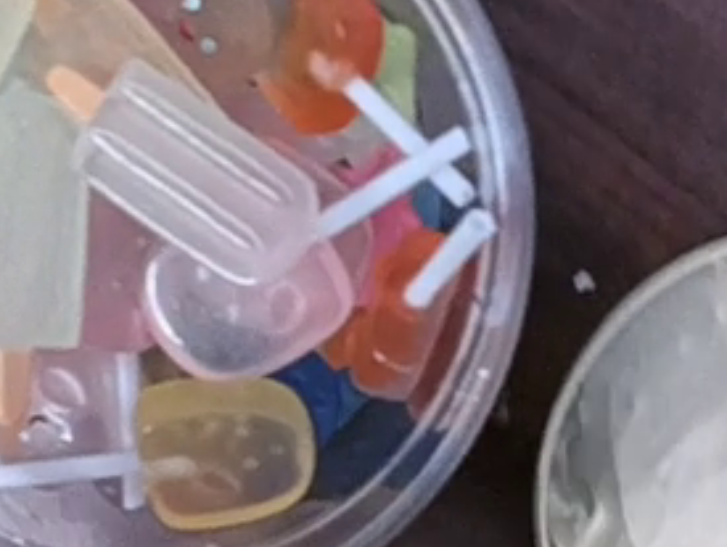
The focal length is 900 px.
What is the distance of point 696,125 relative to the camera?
14.7cm

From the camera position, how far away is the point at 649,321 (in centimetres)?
14.6

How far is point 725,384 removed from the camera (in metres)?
0.148

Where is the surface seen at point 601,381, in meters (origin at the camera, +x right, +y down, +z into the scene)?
(0.039, 0.019, 0.147)

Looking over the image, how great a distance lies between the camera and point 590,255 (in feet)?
0.481

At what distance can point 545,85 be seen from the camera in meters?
0.145

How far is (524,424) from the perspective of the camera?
148mm

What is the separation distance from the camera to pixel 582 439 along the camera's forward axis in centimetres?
14.8

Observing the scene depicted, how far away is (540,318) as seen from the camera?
14.6cm

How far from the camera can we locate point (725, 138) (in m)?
0.148
